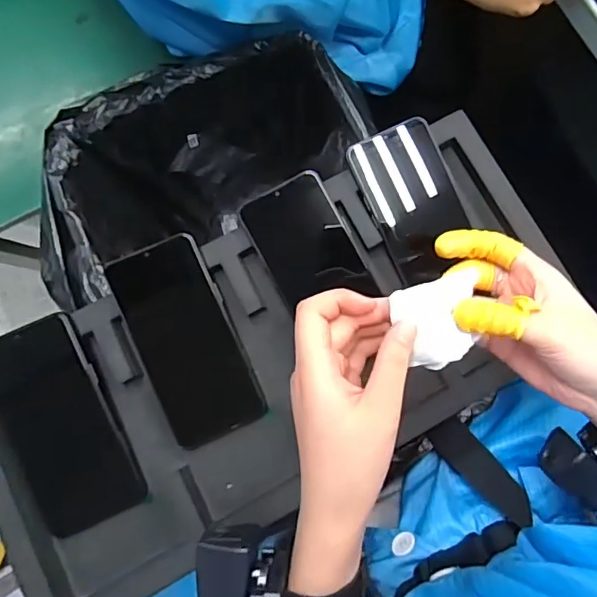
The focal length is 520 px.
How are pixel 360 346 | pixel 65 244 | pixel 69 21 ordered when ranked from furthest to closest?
pixel 69 21, pixel 65 244, pixel 360 346

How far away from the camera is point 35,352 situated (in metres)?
0.457

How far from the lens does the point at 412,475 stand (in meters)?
0.490

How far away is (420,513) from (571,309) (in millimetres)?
242

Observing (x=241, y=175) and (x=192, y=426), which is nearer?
(x=192, y=426)

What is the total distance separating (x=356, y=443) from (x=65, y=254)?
39.0cm

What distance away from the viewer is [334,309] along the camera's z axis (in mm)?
302

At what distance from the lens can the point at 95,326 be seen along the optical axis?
0.461 m

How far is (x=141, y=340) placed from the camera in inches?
18.04

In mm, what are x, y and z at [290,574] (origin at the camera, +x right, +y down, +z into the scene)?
(0, 147, 307)

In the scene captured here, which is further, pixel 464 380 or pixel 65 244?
pixel 65 244

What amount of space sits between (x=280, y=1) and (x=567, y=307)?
1.062ft

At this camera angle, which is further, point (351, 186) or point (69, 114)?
point (69, 114)

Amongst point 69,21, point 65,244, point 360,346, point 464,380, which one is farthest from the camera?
point 69,21

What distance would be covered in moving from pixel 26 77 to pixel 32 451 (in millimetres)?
458

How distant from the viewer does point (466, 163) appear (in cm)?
43.8

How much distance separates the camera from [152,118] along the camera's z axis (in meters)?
0.567

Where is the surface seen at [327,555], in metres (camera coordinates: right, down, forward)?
(0.019, 0.131, 0.289)

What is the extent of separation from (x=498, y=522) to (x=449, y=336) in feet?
0.660

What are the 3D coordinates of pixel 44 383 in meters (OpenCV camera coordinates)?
(-0.195, 0.062, 0.461)

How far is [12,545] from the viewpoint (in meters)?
0.462

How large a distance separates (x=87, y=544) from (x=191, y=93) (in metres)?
0.431

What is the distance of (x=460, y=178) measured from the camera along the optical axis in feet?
1.475
